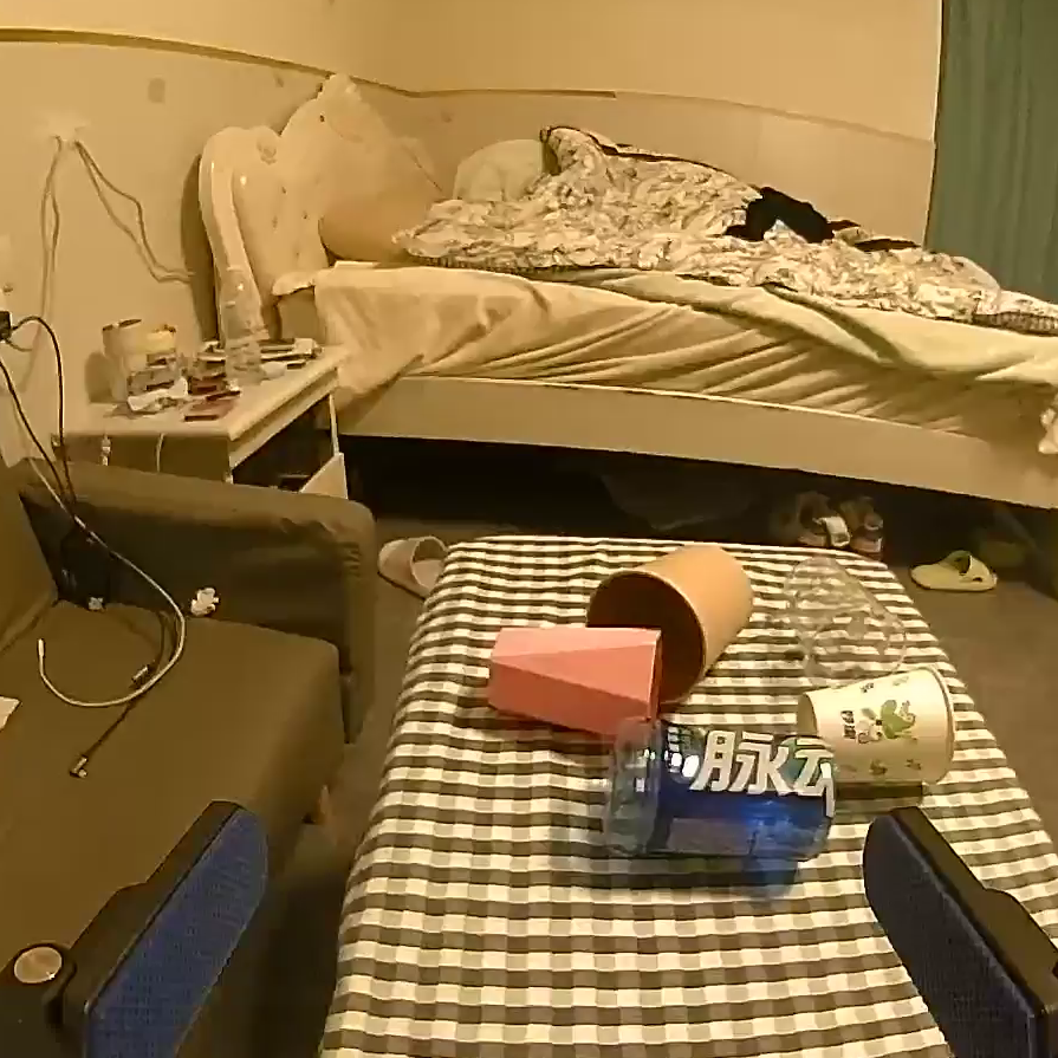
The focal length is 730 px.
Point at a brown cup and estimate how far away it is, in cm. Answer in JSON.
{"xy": [698, 597], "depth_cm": 43.0}
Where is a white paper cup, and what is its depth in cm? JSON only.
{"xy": [888, 731], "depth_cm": 37.2}
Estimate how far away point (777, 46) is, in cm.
214.8
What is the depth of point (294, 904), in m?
0.835
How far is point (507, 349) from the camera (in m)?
1.445
